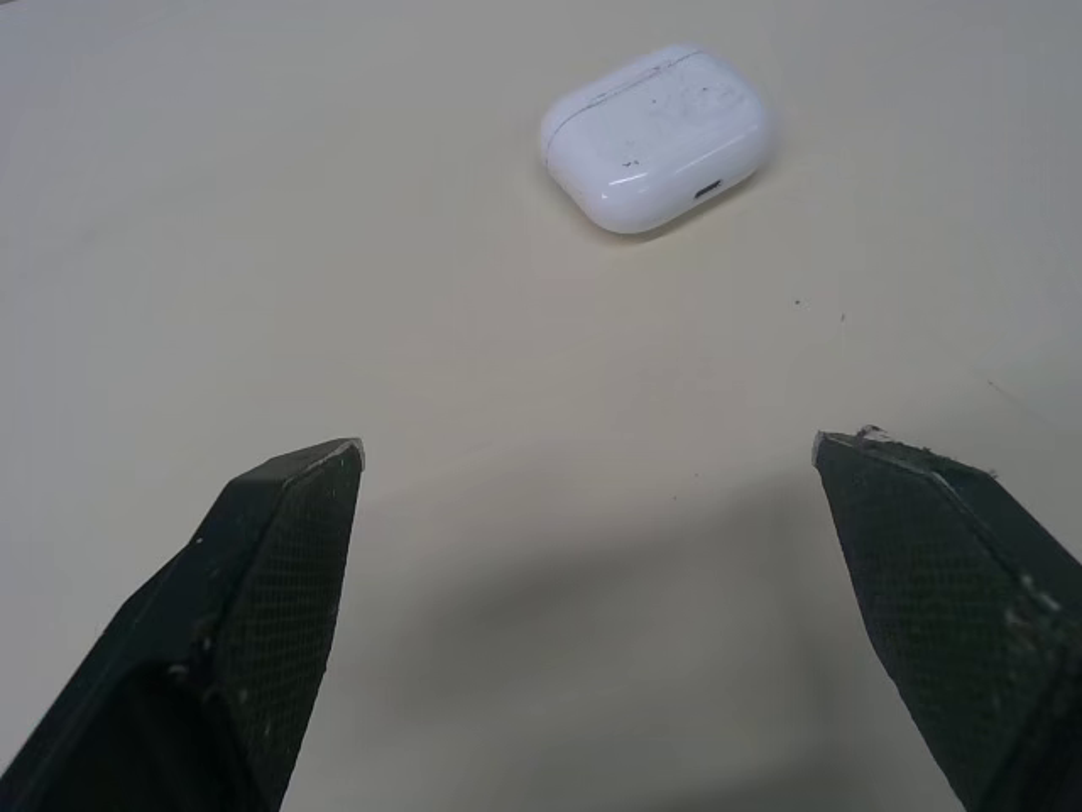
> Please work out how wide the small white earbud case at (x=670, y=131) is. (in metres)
0.047 metres
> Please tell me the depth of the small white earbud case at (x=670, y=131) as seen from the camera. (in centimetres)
14.3 centimetres
